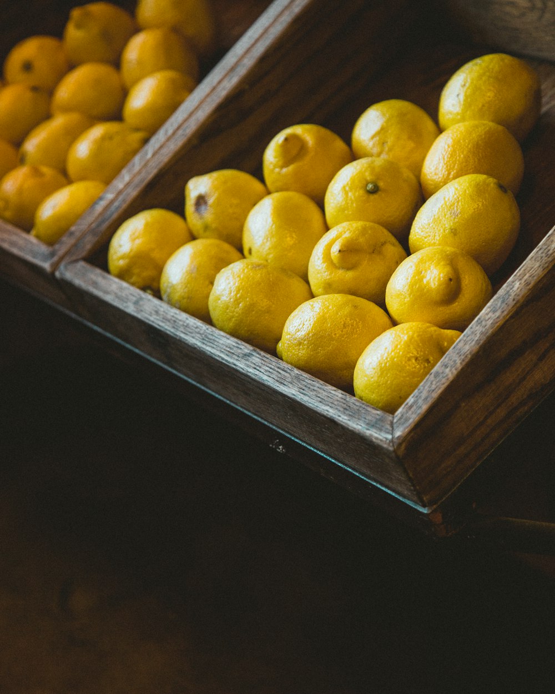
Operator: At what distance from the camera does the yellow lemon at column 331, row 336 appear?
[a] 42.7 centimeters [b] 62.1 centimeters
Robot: [b] 62.1 centimeters
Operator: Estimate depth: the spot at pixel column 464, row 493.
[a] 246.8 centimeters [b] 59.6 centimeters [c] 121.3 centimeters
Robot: [b] 59.6 centimeters
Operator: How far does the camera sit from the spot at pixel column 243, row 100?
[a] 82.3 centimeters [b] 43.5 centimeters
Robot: [a] 82.3 centimeters
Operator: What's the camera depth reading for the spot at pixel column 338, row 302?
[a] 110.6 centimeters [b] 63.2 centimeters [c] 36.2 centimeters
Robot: [b] 63.2 centimeters
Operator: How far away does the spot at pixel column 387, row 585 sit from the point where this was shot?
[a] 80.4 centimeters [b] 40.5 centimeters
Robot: [a] 80.4 centimeters
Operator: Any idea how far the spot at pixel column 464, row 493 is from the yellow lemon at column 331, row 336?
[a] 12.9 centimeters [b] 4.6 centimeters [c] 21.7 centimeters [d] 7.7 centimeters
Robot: [a] 12.9 centimeters
